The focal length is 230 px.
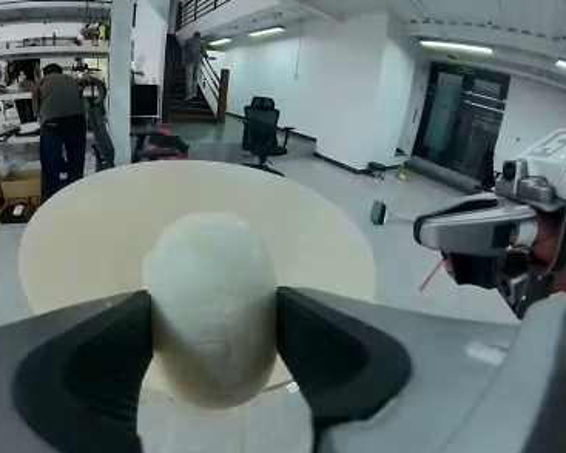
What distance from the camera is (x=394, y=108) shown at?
4.281m

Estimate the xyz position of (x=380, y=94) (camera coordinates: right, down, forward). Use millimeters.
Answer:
(1836, -2198, 3780)

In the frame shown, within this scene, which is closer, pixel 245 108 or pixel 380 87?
pixel 245 108

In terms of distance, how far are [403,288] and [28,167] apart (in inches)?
136.48

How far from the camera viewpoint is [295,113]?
4928mm

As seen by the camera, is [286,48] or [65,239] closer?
[65,239]

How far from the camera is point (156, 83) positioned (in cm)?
358.6

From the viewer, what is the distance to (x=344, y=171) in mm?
4375

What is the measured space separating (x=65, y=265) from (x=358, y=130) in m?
4.650

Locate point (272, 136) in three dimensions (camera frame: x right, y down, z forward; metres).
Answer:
(-0.111, -1.275, 3.191)

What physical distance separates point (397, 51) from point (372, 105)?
1.151m

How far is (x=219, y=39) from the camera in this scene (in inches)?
199.54

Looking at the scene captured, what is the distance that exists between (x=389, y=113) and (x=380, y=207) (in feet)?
8.641

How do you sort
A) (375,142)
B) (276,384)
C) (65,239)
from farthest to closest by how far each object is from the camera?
(375,142) → (65,239) → (276,384)

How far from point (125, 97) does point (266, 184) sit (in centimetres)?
227.9

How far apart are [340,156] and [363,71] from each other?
1632mm

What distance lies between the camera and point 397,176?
4883 mm

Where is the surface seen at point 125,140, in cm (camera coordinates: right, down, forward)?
(-181.8, -98.8, 217.4)

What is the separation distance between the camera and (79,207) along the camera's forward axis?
0.499 meters

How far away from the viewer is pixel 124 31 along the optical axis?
1509 millimetres

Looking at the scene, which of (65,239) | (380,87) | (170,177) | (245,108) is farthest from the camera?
(380,87)

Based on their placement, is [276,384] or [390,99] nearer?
[276,384]

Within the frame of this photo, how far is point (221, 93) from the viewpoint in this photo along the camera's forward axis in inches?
179.91
